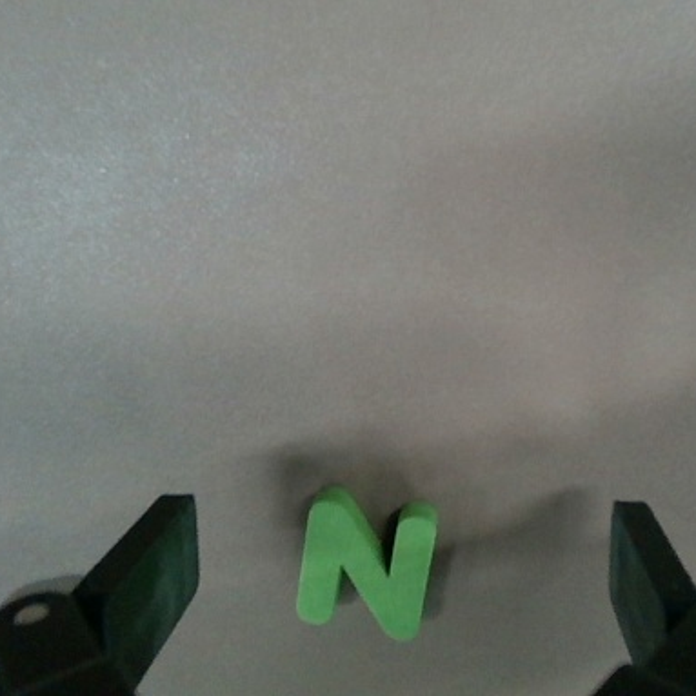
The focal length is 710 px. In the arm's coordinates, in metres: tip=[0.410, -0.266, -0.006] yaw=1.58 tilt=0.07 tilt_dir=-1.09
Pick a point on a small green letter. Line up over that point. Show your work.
Small green letter: at (340, 536)
Going straight down, the gripper lands at: (404, 533)
Error right in the image ≈ -0.014 m
Error up in the image ≈ 0.002 m
Image right, in the arm's axes = (cos(yaw), sin(yaw)) = (cos(1.58), sin(1.58)) = (-0.009, 1.000)
Image up, in the arm's axes = (-sin(yaw), cos(yaw)) = (-1.000, -0.009)
Move = error right × image right + error up × image up = -0.014 × (-0.009, 1.000) + 0.002 × (-1.000, -0.009) = (-0.002, -0.014) m
Goal = tip + move = (0.410, -0.266) + (-0.002, -0.014) = (0.408, -0.280) m
Distance to move = √((-0.002)² + (-0.014)²) = 0.014 m
Lined up to begin with (within 0.02 m)? 0.014 < 0.02, so yes
